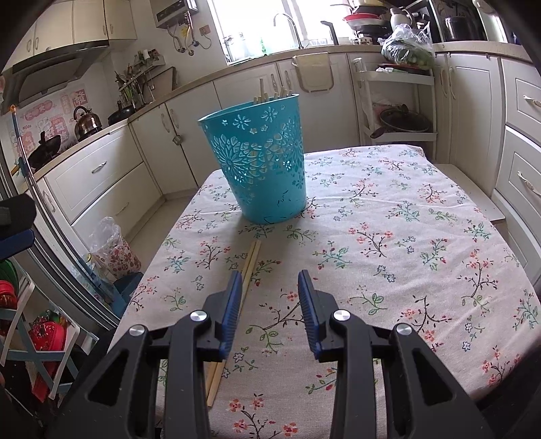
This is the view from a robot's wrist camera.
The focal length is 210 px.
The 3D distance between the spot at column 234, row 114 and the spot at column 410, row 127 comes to 37.8in.
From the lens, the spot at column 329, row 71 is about 28.8in away.
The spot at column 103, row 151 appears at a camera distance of 37.7in.
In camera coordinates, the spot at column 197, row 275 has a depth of 9.5in.
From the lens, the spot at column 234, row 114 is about 7.5in away.
